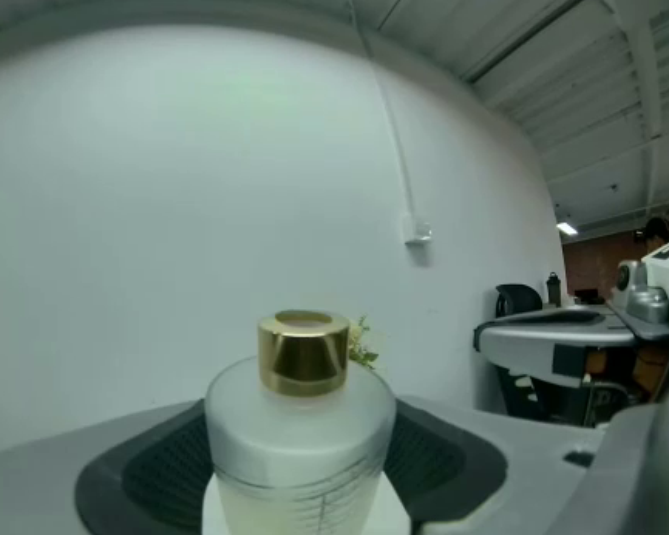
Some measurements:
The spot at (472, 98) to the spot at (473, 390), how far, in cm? They're about 177.6 centimetres apart.
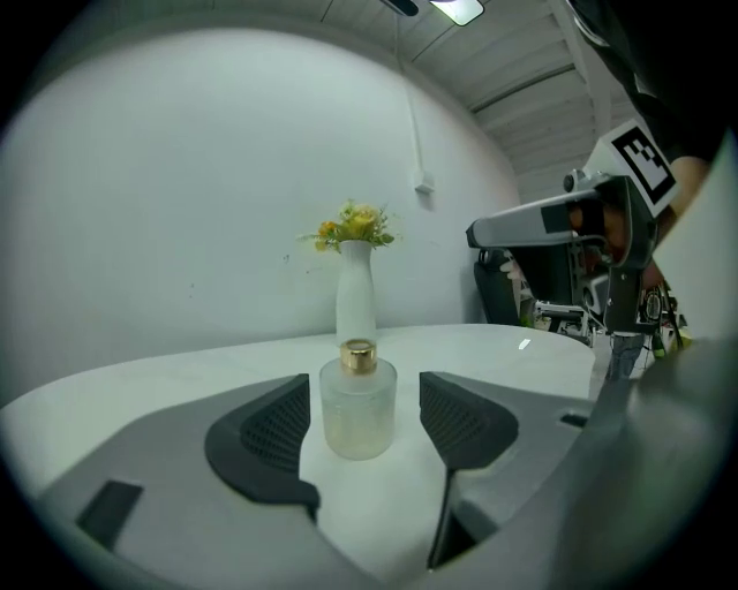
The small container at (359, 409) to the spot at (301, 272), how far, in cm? They're about 40.2 centimetres apart.
